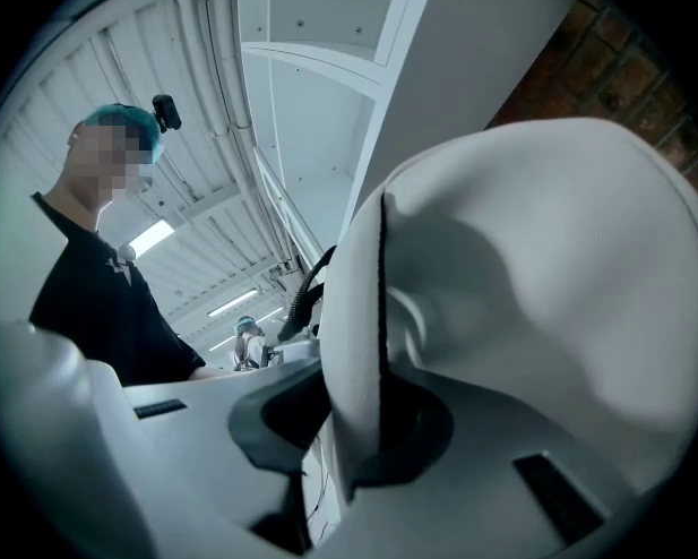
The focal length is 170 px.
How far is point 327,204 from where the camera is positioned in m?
0.513

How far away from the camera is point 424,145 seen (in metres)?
0.164

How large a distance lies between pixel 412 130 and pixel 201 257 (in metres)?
3.136

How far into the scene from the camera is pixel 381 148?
0.140 m

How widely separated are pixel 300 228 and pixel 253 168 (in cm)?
125.5

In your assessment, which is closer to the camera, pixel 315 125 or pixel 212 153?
pixel 315 125

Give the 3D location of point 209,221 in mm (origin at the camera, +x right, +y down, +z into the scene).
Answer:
(-1792, -738, 1768)

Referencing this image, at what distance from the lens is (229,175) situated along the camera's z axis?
4.715 feet

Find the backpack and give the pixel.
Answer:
(361, 328)

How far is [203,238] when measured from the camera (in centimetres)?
191.1

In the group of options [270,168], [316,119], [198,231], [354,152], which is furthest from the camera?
[198,231]

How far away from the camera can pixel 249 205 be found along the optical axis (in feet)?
4.986

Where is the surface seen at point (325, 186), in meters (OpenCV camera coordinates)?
(-0.080, -0.316, 0.531)

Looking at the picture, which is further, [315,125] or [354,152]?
[354,152]

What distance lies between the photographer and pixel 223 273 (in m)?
2.883

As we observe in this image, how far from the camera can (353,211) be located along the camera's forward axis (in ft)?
0.740

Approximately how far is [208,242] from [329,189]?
2502mm

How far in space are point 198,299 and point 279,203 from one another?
372.9 cm
